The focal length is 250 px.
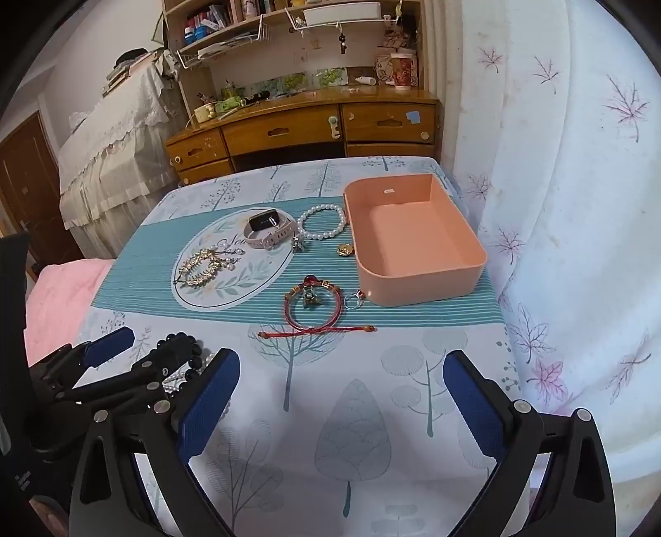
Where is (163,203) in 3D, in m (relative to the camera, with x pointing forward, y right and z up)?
(0.507, -0.452, 0.206)

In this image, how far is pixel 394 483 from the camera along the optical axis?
0.146 m

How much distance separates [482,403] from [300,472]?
16.0 cm

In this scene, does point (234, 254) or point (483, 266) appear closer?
point (483, 266)

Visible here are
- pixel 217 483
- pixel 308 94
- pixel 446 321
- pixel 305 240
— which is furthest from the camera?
pixel 308 94

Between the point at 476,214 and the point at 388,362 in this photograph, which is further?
the point at 476,214

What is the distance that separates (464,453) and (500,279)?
1.630 ft

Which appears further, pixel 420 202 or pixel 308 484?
pixel 420 202

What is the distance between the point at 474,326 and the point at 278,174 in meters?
0.451

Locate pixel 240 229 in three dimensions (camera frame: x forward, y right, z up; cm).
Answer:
(36.9, -15.8, 8.7)

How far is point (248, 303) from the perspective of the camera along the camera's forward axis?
0.899ft

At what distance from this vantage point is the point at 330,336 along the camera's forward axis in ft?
0.779

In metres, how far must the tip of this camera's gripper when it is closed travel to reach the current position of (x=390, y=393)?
0.095

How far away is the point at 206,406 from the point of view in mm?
74

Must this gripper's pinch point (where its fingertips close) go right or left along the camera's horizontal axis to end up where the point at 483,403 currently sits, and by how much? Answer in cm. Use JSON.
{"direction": "right", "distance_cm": 4.9}

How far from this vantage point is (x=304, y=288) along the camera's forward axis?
0.272 meters

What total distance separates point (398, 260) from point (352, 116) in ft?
2.443

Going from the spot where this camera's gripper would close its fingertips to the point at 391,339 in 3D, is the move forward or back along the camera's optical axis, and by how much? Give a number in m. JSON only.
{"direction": "forward", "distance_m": 0.099}

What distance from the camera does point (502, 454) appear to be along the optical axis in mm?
54

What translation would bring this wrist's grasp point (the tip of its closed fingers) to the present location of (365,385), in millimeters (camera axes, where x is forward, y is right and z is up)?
(74, 20, -49)

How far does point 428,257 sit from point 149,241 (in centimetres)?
51.2

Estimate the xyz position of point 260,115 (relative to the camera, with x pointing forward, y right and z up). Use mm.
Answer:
(778, -310, 647)

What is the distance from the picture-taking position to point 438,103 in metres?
0.673

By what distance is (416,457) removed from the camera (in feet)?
0.516

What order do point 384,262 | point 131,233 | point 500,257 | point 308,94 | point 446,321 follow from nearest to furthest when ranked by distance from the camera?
point 446,321
point 384,262
point 500,257
point 308,94
point 131,233

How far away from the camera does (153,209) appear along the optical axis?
0.500m

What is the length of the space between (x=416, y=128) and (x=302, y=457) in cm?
97.2
